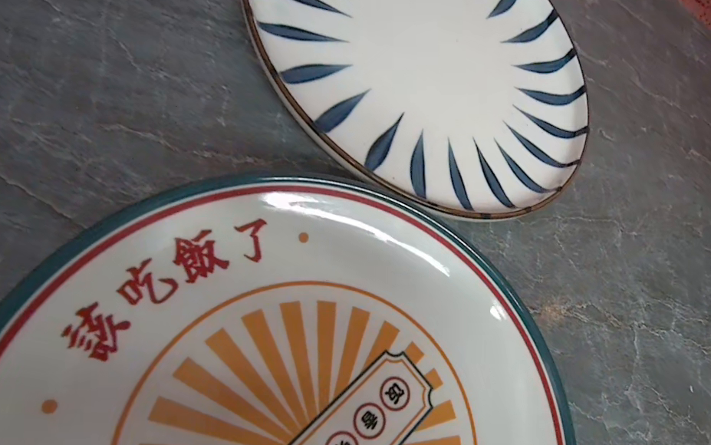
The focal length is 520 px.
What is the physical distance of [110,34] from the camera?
0.826 feet

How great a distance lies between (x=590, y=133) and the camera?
33.0 cm

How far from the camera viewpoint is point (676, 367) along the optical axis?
0.27 m

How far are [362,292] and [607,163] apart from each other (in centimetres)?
20.6

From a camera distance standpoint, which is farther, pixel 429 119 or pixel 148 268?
pixel 429 119

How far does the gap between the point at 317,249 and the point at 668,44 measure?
0.38m

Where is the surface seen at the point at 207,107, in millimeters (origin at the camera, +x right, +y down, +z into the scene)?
(-59, -44, 251)

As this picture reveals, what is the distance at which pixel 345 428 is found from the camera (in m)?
0.19

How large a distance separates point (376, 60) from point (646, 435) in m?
0.24

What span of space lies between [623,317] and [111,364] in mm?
247

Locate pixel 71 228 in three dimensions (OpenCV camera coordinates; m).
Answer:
(-0.096, 0.004, 0.215)

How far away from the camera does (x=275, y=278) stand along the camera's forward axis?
0.21 meters

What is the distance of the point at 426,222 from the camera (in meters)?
0.22

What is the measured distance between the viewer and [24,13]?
245mm

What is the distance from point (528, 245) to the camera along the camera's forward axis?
0.28 meters

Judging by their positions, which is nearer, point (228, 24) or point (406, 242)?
point (406, 242)

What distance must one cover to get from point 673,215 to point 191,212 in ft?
1.00

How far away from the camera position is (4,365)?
163 millimetres

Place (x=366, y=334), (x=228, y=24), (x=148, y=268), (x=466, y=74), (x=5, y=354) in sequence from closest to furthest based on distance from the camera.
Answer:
(x=5, y=354) < (x=148, y=268) < (x=366, y=334) < (x=228, y=24) < (x=466, y=74)

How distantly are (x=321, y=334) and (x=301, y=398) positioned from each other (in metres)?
0.02

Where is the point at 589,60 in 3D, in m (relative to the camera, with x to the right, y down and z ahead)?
(0.170, -0.111, 0.360)

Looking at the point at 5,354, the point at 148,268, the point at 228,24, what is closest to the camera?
the point at 5,354

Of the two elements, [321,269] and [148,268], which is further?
[321,269]
